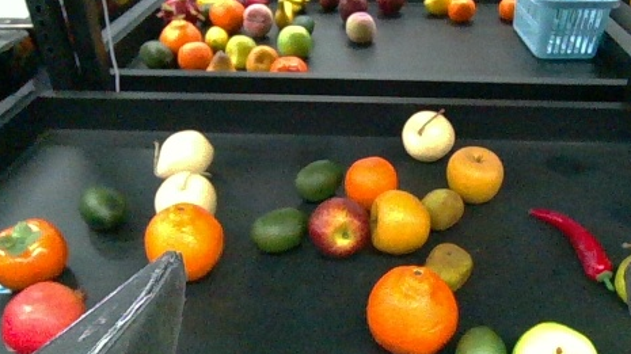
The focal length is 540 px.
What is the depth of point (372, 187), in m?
0.775
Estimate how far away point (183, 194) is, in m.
0.730
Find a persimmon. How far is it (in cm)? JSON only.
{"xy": [25, 251], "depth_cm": 64.0}
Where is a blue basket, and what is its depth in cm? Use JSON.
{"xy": [563, 14], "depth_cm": 130.2}
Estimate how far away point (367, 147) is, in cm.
96.2
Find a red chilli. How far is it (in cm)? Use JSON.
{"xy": [573, 239], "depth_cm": 73.8}
